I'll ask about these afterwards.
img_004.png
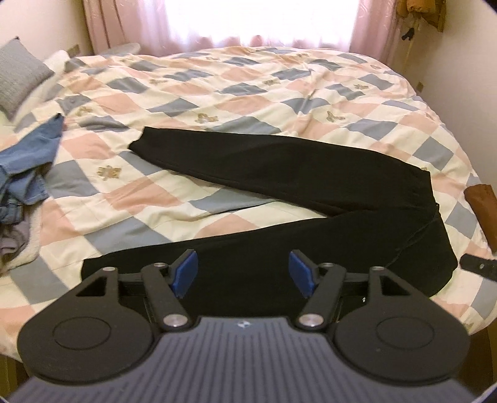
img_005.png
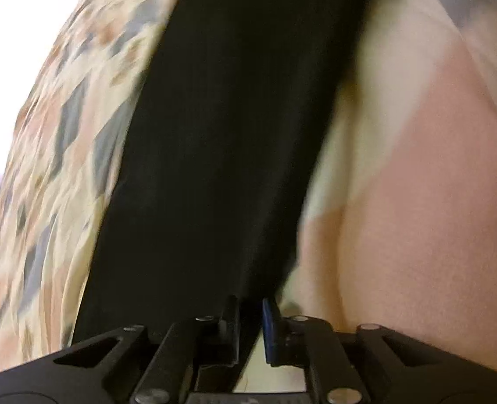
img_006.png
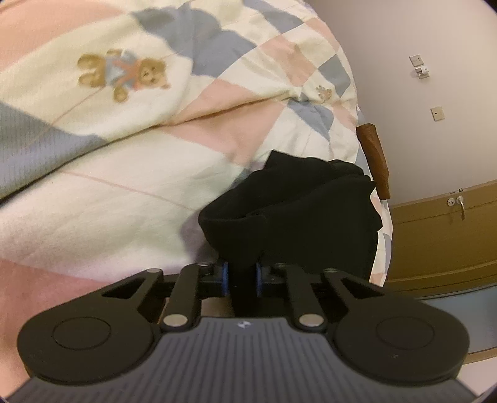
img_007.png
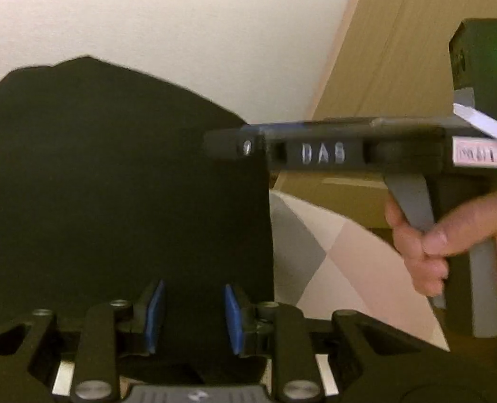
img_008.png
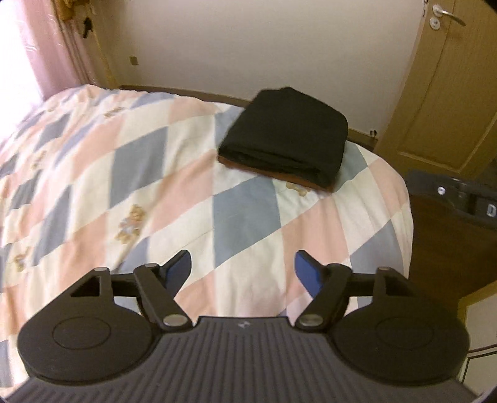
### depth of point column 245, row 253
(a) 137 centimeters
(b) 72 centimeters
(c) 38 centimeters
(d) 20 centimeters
c

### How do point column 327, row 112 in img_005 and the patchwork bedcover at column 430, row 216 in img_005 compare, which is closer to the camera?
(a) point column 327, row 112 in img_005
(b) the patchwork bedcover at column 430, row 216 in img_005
b

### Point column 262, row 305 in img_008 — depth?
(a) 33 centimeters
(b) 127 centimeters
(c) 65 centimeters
a

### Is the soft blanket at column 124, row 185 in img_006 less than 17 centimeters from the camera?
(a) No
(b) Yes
b

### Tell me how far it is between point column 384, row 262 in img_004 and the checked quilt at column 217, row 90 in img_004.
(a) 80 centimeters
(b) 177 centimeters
a

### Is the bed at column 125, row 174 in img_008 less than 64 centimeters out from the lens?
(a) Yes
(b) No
a

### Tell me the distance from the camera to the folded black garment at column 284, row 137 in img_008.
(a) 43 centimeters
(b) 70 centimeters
a

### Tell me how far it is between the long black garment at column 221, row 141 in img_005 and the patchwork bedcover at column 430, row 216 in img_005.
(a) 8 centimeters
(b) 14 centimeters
b

